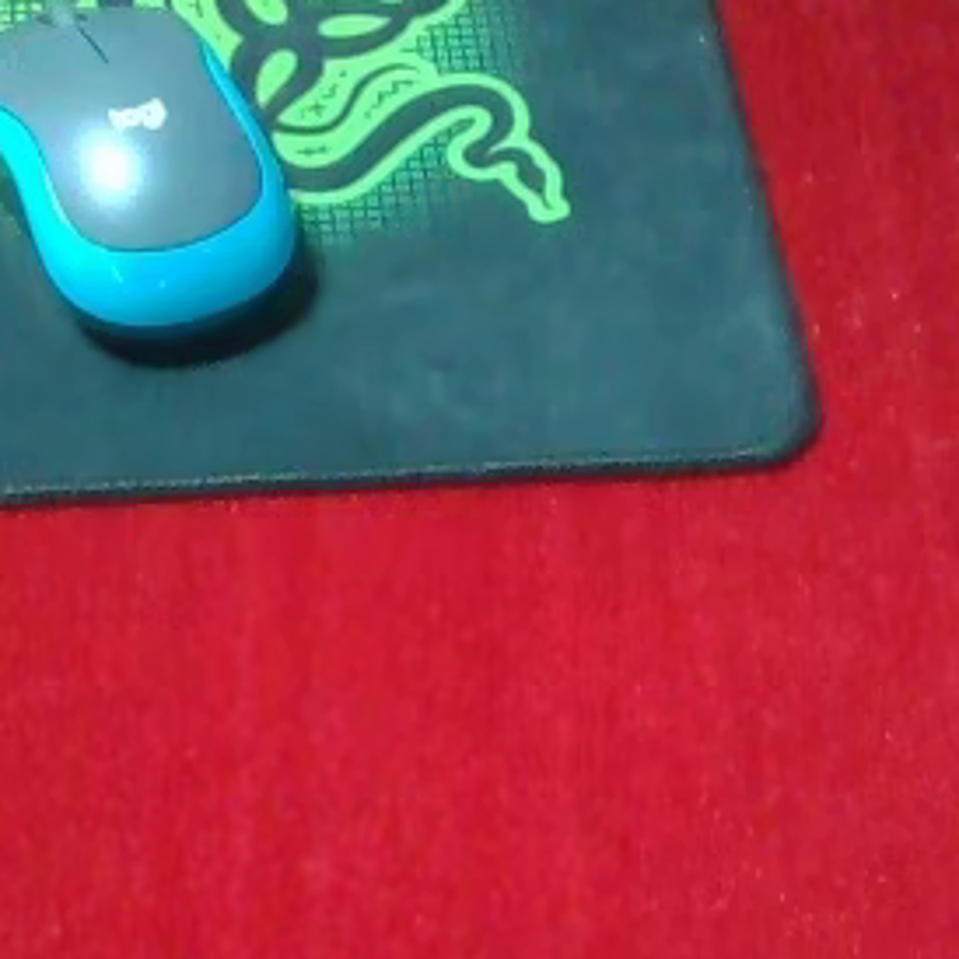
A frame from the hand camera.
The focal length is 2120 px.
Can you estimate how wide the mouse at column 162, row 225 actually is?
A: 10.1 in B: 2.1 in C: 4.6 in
B
